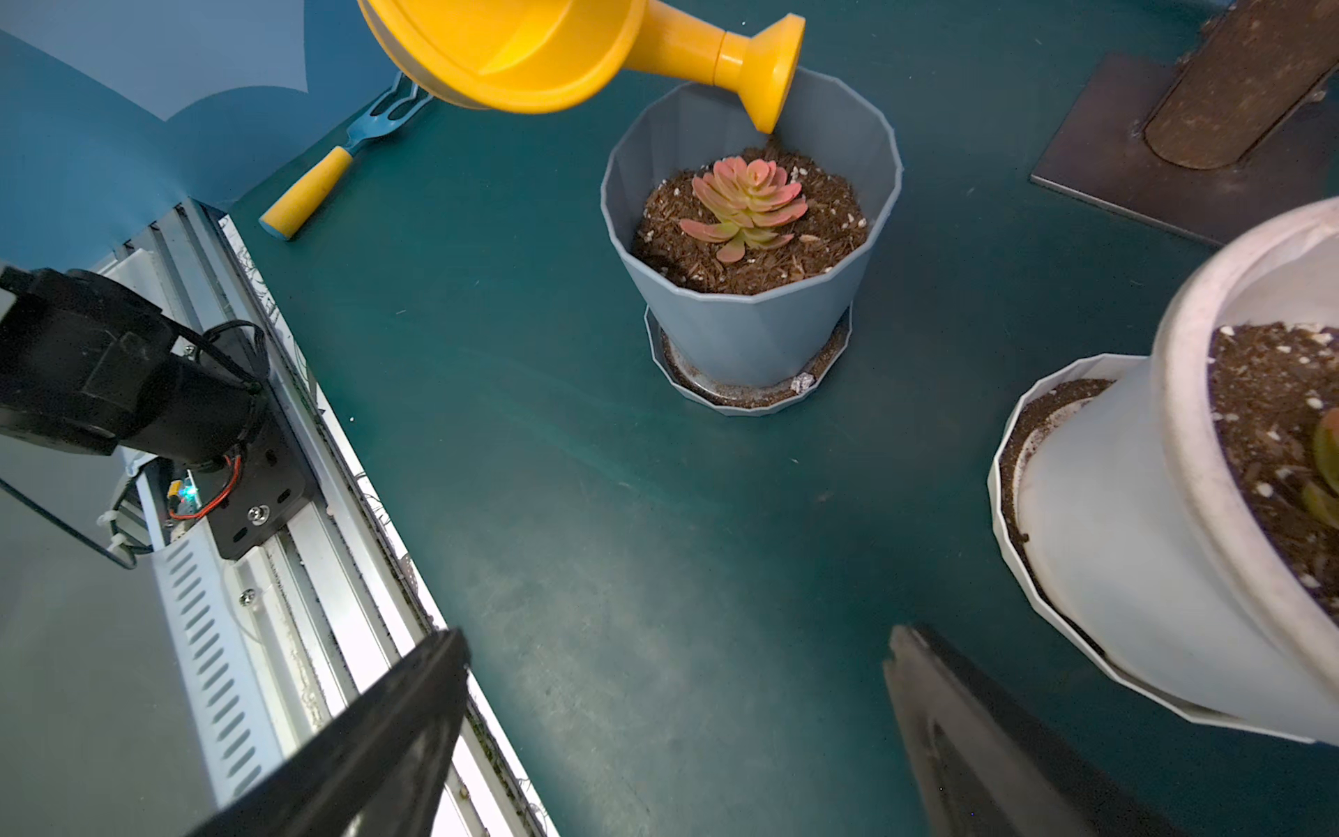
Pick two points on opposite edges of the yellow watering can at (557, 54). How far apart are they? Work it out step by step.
True span: about 15.6 cm
Edge pixels: (377, 39), (794, 74)
Apparent span = sqrt((794 - 377)^2 + (74 - 39)^2) = 418 px
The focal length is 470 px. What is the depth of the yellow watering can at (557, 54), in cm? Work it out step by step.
Depth = focal length * true span / apparent span = 470 * 15.6 / 418 = 17.5 cm
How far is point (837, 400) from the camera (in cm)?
30.6
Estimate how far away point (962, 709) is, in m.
0.070
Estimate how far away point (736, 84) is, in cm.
21.6
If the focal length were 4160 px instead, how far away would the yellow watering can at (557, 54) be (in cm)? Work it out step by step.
Depth = focal length * true span / apparent span = 4160 * 15.6 / 418 = 155.3 cm
